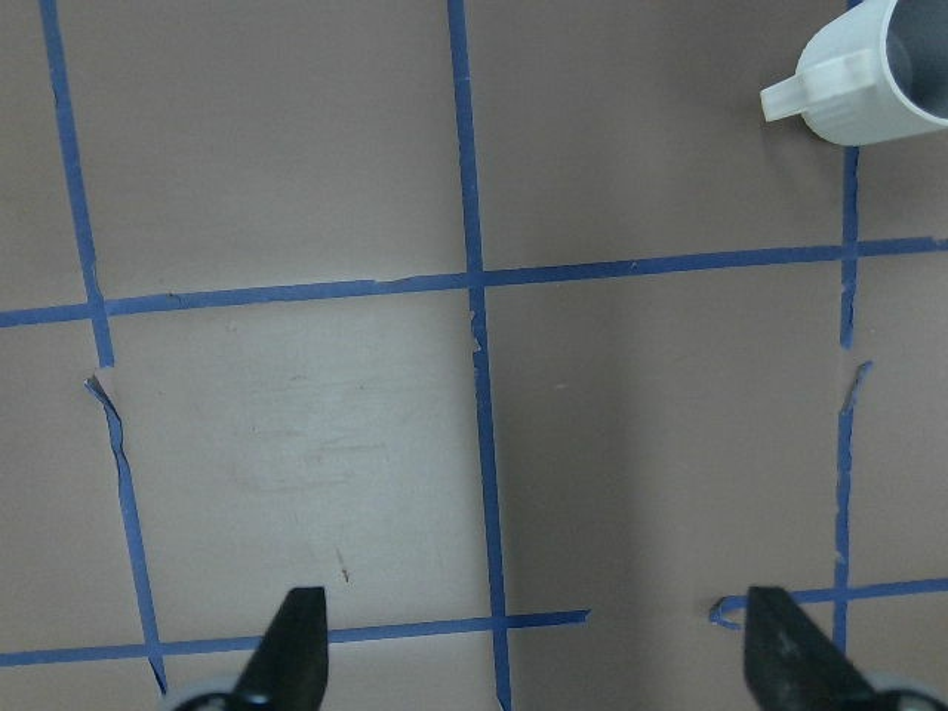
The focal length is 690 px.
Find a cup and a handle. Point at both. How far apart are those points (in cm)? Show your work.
Cup: pixel (870, 80), depth: about 33.7 cm
Handle: pixel (834, 77), depth: about 34.3 cm
Gap in the image plane: about 1.5 cm
Depth gap = 34.3 - 33.7 = 0.6 cm
Straight-line distance = sqrt(gap in the image plane^2 + depth gap^2) = sqrt(1.5^2 + 0.6^2) = 1.6 cm
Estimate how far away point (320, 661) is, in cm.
13.9
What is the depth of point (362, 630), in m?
0.48
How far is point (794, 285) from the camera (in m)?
0.44
